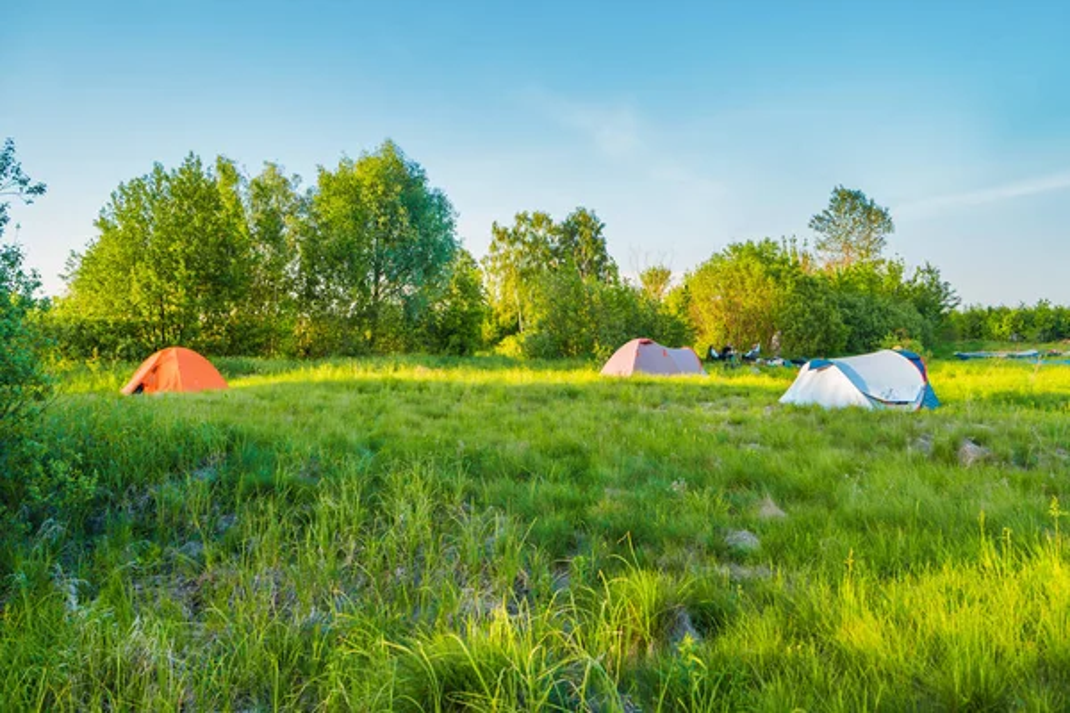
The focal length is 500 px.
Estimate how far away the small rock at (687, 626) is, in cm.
238.4
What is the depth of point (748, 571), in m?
2.840
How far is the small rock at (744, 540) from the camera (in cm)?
325.6
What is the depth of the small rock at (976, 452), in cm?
521.9
